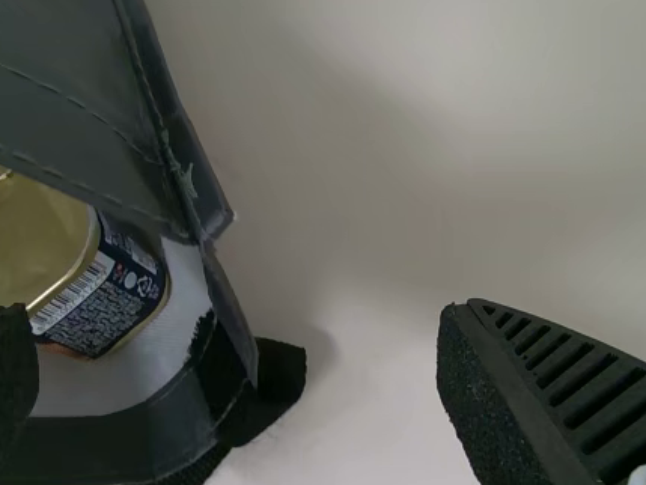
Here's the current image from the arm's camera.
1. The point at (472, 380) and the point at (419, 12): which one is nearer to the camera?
The point at (472, 380).
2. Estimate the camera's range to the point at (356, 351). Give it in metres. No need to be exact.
~0.20 m.
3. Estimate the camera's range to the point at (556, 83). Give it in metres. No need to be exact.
~0.20 m.
